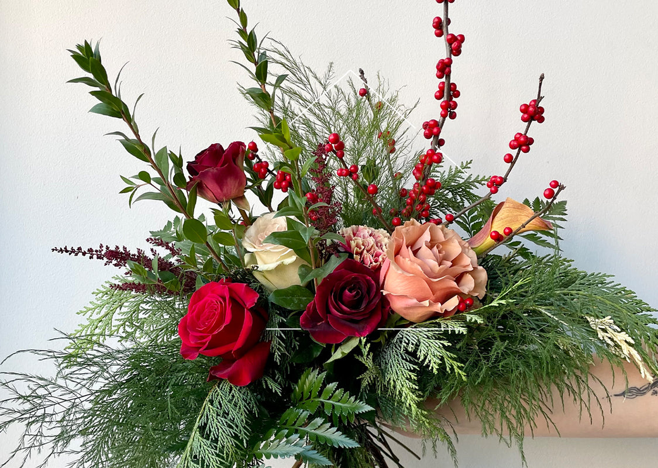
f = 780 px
- width (the astilbe plume at (x=141, y=259)): 5.1 centimeters
- lens-to-astilbe plume at (x=141, y=259) distance: 72.6 centimeters
- the red berry branch at (x=514, y=144) observed depth: 74.7 centimeters
